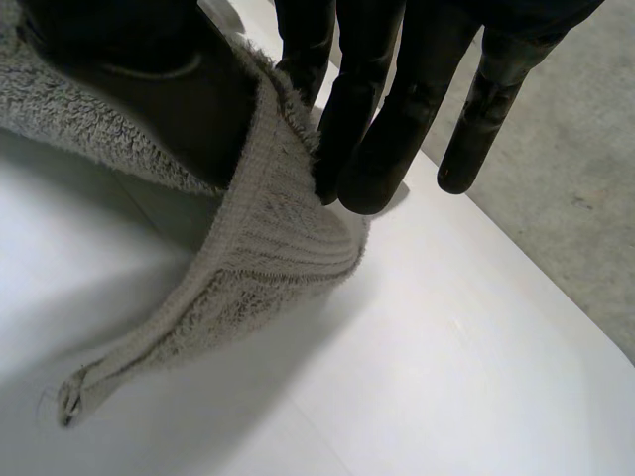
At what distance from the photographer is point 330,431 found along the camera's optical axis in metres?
0.182

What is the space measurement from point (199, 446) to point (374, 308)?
0.148 metres

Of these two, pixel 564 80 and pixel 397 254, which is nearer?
pixel 397 254

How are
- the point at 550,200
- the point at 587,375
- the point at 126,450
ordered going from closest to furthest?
the point at 126,450 → the point at 587,375 → the point at 550,200

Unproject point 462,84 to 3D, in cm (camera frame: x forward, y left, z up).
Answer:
(60.4, -23.2, 23.3)

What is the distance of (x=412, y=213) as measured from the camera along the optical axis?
43.0cm

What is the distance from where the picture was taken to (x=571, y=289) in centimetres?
59.9

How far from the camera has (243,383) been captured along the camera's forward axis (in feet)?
0.565

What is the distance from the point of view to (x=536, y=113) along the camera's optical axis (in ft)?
1.858

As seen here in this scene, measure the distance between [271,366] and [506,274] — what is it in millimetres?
400

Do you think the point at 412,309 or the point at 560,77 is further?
the point at 560,77

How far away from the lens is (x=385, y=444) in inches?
7.73

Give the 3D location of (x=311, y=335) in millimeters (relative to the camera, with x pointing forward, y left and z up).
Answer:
(214, 2, -55)

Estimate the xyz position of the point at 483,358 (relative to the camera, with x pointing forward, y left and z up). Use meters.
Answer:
(0.306, -0.133, -0.097)

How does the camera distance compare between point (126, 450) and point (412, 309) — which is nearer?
point (126, 450)

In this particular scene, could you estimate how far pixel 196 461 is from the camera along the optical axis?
142 millimetres

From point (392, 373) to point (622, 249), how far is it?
513 millimetres

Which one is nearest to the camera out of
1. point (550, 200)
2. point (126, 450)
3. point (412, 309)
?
point (126, 450)

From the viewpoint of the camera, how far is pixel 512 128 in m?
0.586

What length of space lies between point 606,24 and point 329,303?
21.76 inches

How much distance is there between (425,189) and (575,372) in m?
0.267

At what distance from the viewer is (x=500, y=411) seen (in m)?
0.273

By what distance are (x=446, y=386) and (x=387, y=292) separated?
7.4cm
